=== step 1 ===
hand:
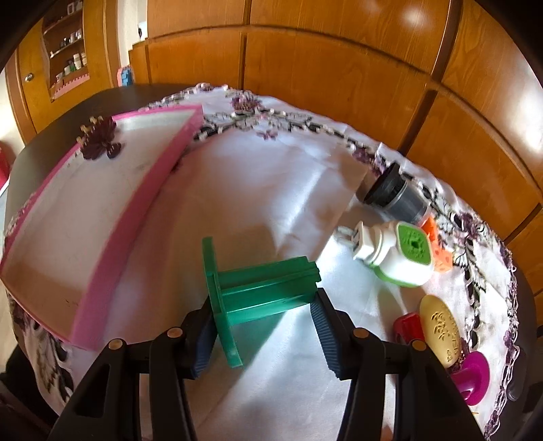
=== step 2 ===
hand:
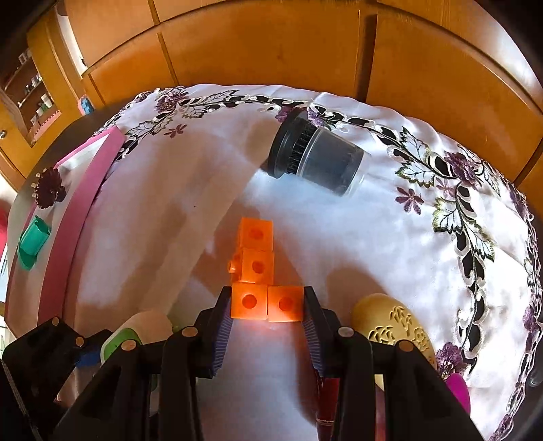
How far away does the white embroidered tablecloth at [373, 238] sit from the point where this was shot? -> Estimated at 5.5 inches.
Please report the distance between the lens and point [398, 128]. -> I'd say 7.5 inches.
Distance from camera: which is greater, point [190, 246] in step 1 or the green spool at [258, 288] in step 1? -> That would be point [190, 246] in step 1.
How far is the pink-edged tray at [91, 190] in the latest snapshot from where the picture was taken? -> Roughly 6.9 inches from the viewpoint.
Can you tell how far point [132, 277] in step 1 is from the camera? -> About 5.2 inches.
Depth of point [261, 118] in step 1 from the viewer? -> I'd estimate 11.2 inches.
